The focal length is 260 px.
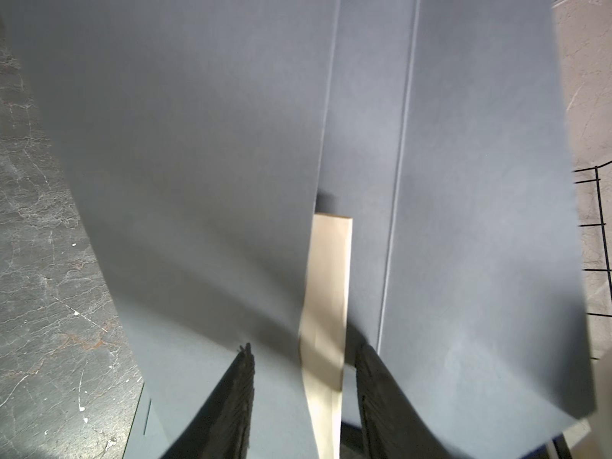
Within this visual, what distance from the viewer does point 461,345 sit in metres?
0.09

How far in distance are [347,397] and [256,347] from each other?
41 millimetres

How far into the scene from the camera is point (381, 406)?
0.229 ft

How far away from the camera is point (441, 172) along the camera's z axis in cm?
6.7

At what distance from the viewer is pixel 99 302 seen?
29.2 centimetres

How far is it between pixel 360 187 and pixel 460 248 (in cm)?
3.3

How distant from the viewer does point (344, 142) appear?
0.07m

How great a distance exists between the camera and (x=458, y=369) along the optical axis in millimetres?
92

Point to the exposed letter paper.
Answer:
(326,297)

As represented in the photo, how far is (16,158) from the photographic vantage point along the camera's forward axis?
0.835 feet

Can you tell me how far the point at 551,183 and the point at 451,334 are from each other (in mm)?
51

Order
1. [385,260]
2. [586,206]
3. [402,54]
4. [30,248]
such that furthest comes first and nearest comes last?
[586,206] → [30,248] → [385,260] → [402,54]

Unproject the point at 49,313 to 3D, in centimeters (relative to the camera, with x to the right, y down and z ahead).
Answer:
(-26.5, 8.1, 26.6)

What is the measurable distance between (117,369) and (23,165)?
0.744ft

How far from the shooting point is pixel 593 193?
1.535 ft

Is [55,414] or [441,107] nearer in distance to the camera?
[441,107]

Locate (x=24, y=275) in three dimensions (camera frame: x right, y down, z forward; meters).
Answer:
(-0.281, 0.043, 0.256)

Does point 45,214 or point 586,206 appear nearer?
point 45,214

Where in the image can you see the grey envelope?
(177, 159)
